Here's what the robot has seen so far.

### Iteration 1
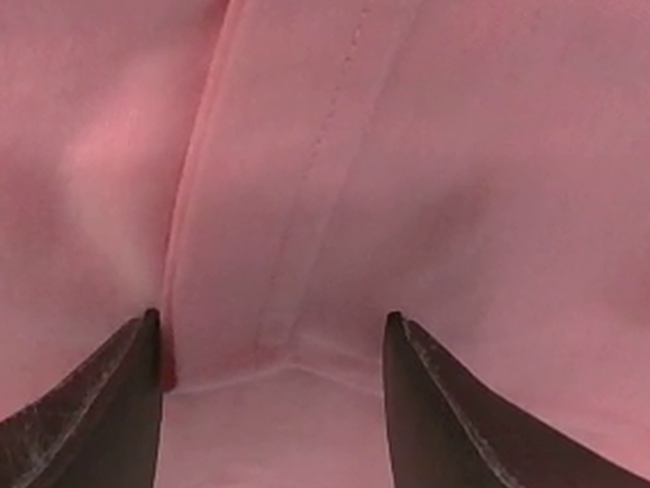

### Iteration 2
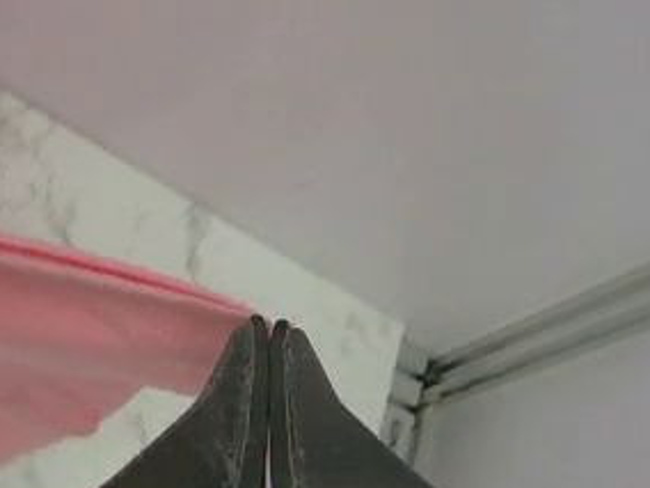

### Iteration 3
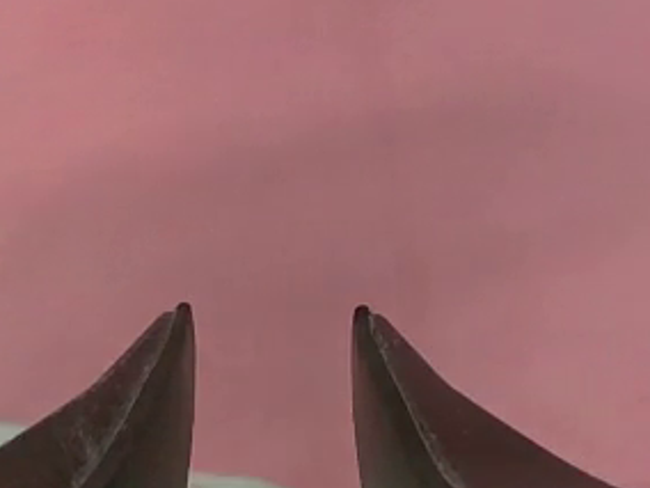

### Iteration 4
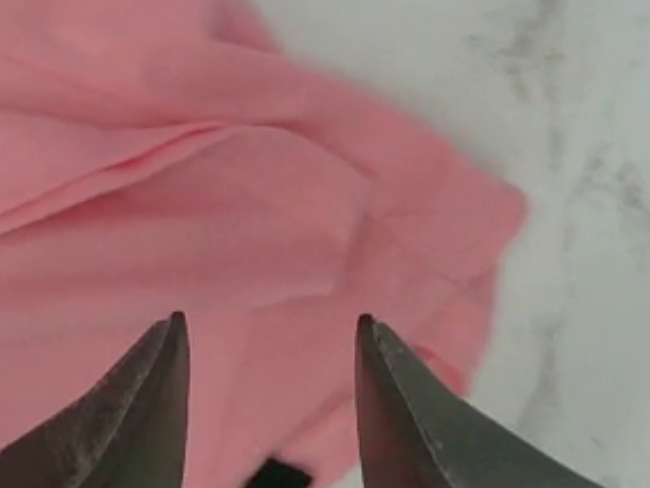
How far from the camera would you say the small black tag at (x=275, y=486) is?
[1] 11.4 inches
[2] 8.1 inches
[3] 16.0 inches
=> 1
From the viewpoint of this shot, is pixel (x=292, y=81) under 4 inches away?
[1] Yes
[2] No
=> 2
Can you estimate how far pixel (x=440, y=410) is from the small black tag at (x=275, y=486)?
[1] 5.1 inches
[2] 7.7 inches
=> 2
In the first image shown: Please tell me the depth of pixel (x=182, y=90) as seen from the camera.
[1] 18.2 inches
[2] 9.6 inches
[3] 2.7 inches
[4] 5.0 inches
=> 4
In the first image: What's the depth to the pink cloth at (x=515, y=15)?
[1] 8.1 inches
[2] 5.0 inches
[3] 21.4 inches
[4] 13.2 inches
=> 2
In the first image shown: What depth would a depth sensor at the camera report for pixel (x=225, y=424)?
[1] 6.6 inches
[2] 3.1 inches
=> 1
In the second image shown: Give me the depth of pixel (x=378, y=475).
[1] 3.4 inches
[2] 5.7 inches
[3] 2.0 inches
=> 1
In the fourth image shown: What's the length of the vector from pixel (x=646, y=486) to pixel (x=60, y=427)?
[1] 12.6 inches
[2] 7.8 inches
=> 1
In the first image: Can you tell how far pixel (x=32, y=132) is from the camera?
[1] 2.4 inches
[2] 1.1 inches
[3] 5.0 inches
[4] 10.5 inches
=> 3
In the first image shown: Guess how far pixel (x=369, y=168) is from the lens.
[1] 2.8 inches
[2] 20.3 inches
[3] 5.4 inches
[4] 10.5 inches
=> 3
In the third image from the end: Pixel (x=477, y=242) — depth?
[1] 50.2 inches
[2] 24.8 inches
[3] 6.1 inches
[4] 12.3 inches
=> 2
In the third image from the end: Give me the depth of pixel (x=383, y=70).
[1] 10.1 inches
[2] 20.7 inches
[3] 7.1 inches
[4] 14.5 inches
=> 2
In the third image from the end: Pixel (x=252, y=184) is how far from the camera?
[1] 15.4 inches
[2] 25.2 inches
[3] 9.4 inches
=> 2
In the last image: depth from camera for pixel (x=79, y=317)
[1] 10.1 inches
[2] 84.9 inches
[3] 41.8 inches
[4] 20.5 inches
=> 1
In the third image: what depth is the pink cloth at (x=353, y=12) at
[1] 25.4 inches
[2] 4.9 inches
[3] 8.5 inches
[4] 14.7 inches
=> 3
